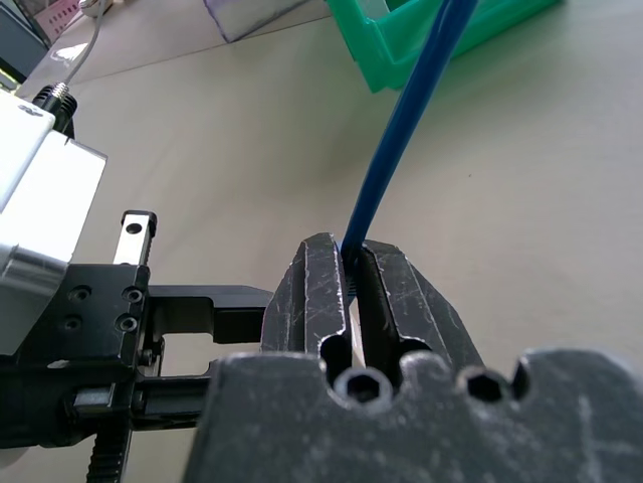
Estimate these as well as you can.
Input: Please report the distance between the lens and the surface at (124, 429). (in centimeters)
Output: Estimated at 11.8 centimeters.
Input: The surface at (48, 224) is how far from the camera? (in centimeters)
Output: Around 7.5 centimeters.
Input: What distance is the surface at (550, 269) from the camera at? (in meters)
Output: 0.136 meters, roughly.
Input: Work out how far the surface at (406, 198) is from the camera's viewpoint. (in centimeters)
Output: Its depth is about 17.8 centimeters.
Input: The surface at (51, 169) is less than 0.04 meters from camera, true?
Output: No
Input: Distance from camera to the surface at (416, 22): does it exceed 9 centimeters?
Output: Yes
